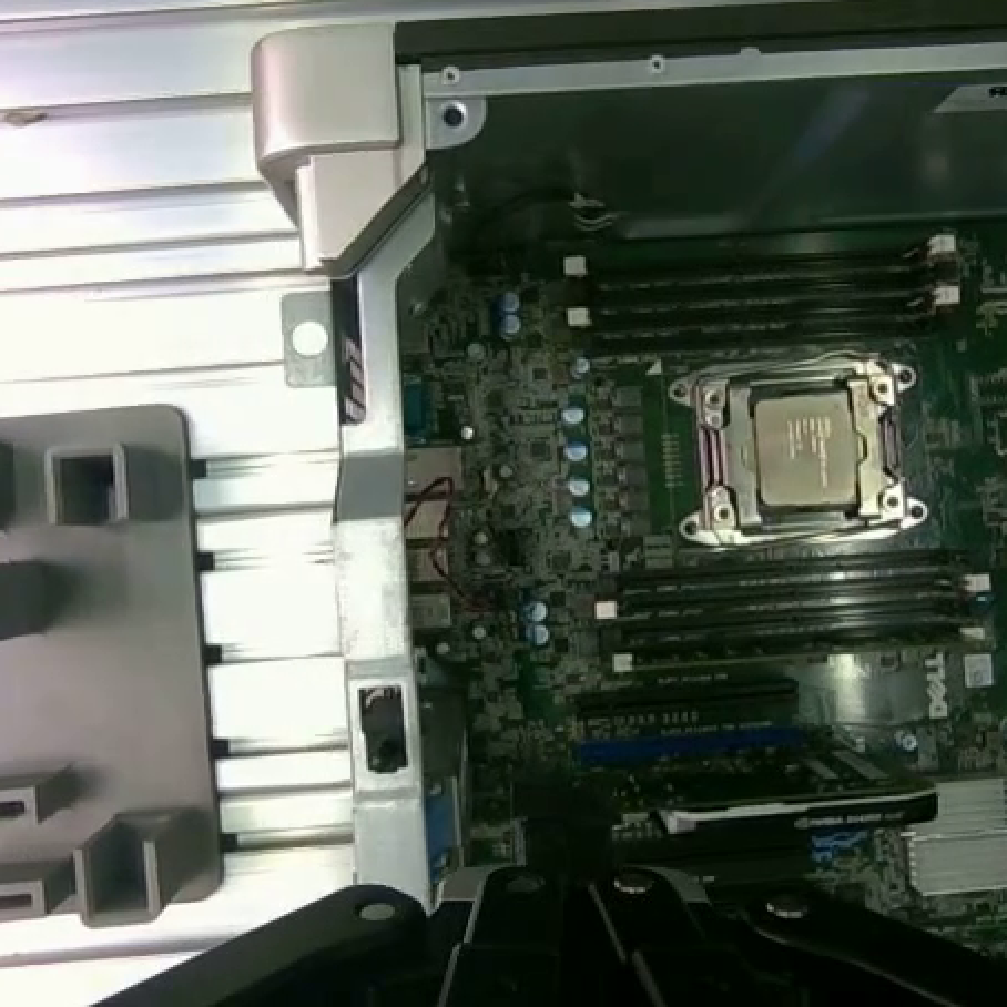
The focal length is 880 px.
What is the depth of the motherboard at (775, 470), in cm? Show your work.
Real span ~ 25.9 cm
Edge pixels: (768, 240), (790, 874)
Apparent span = sqrt((790 - 768)**2 + (874 - 240)**2) = 634 px
Depth = focal length * real span / apparent span = 880 * 25.9 / 634 = 35.9 cm
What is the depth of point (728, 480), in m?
0.354
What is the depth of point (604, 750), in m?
0.350
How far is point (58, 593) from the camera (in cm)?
36.4
